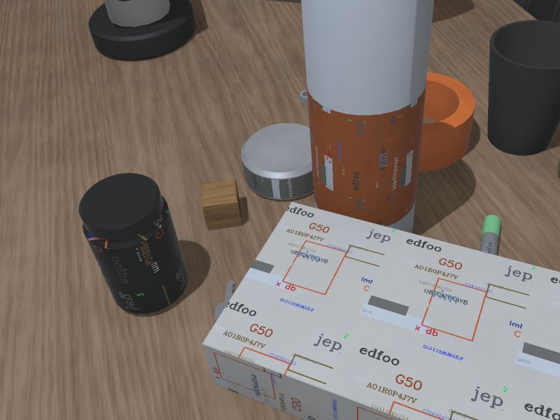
The picture puts the battery at pixel (491, 234) at a depth of 52 centimetres.
The depth at the spot at (130, 33) is 80 centimetres.
The cup at pixel (523, 87) lies at roughly 55 centimetres from the camera.
distance from the spot at (130, 33) to the spot at (248, 162) is roughly 32 centimetres
Of the spot at (411, 333) and the cube at pixel (221, 204), the more distant from the viewpoint is the cube at pixel (221, 204).
The jar at pixel (134, 242) is at a depth of 45 centimetres.
